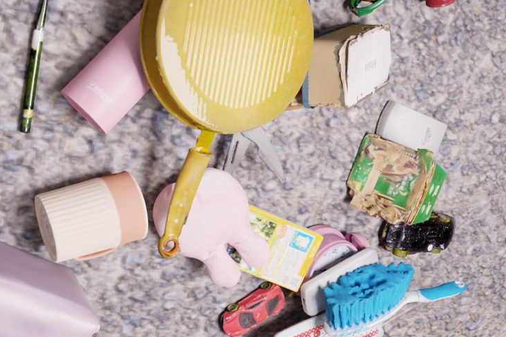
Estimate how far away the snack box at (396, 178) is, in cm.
95.8
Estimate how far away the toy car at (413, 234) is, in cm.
106.4
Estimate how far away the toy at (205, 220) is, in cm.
81.5
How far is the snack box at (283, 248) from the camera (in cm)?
87.5
